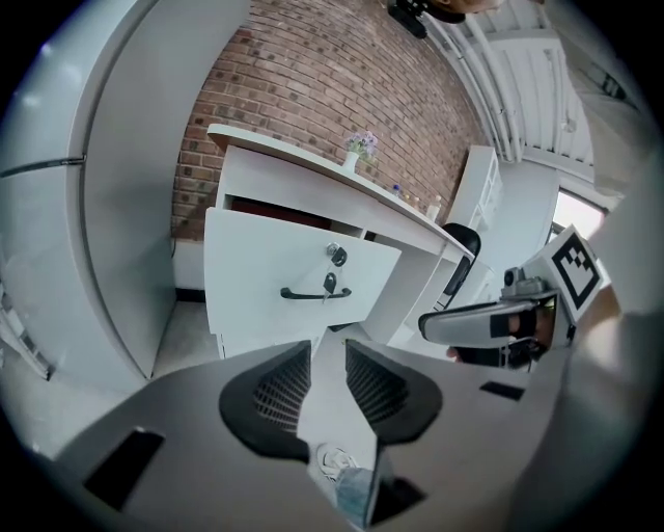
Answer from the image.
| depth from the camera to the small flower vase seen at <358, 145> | 0.60 meters. |
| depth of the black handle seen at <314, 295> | 0.22 meters. |
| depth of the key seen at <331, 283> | 0.20 meters. |
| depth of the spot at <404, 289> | 0.81 meters. |
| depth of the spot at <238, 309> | 0.19 meters. |
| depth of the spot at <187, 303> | 0.67 meters. |
